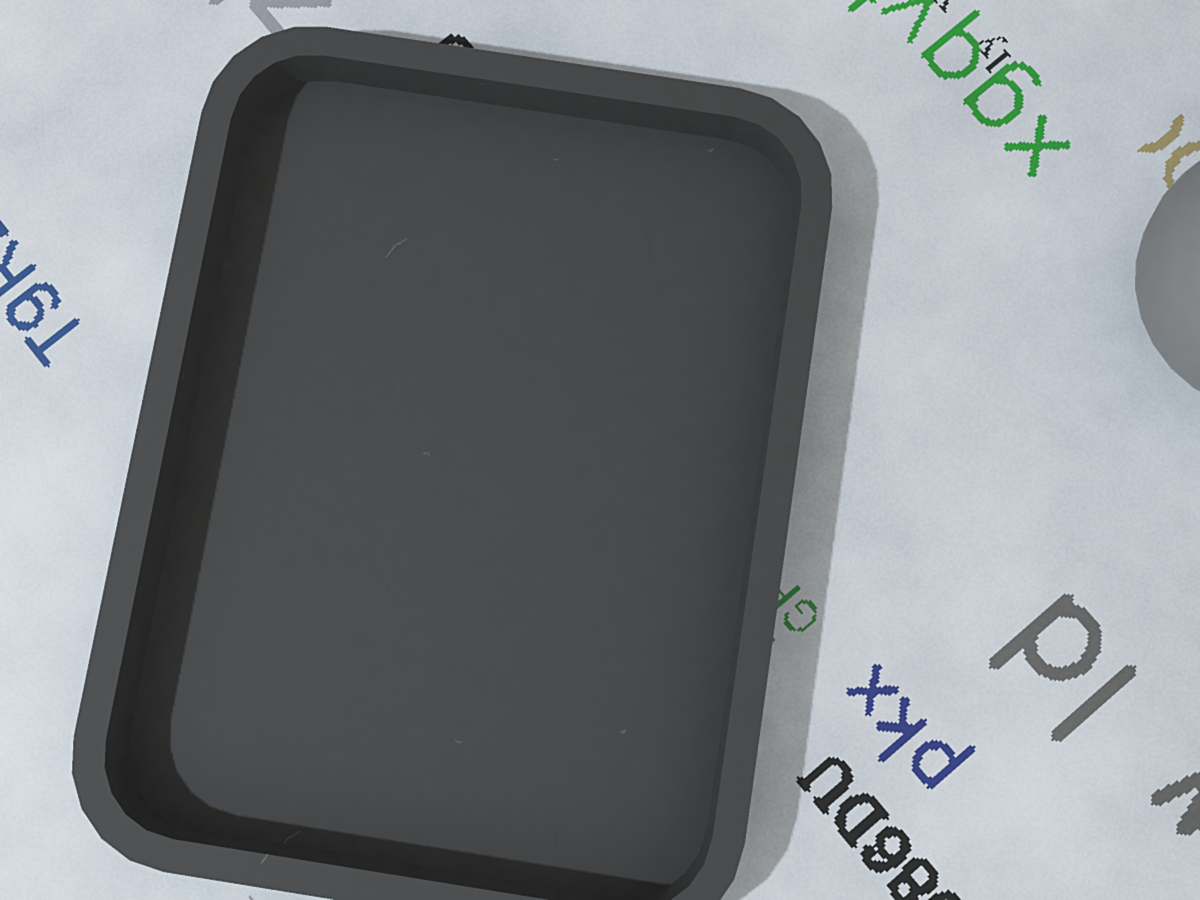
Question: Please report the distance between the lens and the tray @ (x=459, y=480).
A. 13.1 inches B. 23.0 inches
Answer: A

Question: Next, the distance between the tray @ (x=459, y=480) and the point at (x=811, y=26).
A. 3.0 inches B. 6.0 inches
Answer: B

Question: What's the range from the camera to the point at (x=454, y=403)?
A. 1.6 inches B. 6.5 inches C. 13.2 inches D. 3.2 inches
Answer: C

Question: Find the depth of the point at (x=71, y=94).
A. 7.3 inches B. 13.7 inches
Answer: B

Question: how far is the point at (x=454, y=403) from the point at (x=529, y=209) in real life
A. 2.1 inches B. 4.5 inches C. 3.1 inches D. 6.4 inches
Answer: A

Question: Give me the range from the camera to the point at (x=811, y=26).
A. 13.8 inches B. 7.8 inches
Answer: A

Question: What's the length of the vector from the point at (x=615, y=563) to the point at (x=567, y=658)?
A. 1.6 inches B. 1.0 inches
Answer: B

